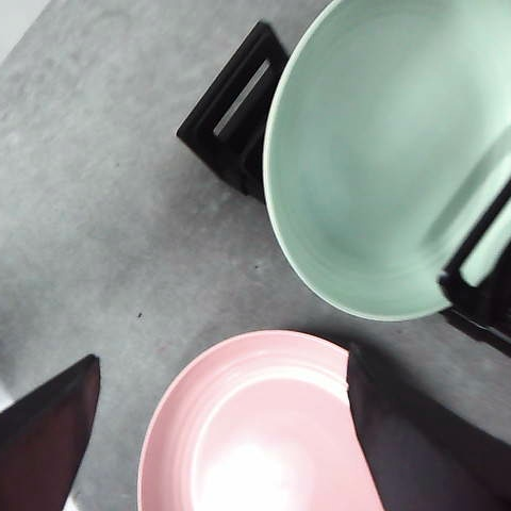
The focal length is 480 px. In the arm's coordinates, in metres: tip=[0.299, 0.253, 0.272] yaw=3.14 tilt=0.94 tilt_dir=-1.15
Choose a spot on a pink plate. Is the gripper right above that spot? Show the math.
Pink plate: at (246, 447)
Going straight down, the gripper lands at: (403, 444)
Error right in the picture ≈ -0.109 m
Error up in the picture ≈ 0.000 m
Picture right, in the arm's axes = (cos(yaw), sin(yaw)) = (cos(3.14), sin(3.14)) = (-1.000, 0.002)
Picture up, in the arm's axes = (-sin(yaw), cos(yaw)) = (-0.002, -1.000)
Move = error right × picture right + error up × picture up = -0.109 × (-1.000, 0.002) + 0.000 × (-0.002, -1.000) = (0.109, 0.000) m
Target = tip + move = (0.299, 0.253) + (0.109, 0.000) = (0.408, 0.253) m
Distance to move = √(0.109² + 0.000²) = 0.109 m
Lined up (within 0.02 m)? 0.109 ≥ 0.02, so no
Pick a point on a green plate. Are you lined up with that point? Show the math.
Green plate: at (395, 138)
Going straight down, the gripper lands at: (403, 444)
Error right in the picture ≈ 0.039 m
Error up in the picture ≈ 0.166 m
Picture right, in the arm's axes = (cos(yaw), sin(yaw)) = (cos(3.14), sin(3.14)) = (-1.000, 0.002)
Picture up, in the arm's axes = (-sin(yaw), cos(yaw)) = (-0.002, -1.000)
Move = error right × picture right + error up × picture up = 0.039 × (-1.000, 0.002) + 0.166 × (-0.002, -1.000) = (-0.039, -0.166) m
Target = tip + move = (0.299, 0.253) + (-0.039, -0.166) = (0.260, 0.087) m
Distance to move = √((-0.039)² + (-0.166)²) = 0.171 m
Lined up (within 0.02 m)? 0.171 ≥ 0.02, so no
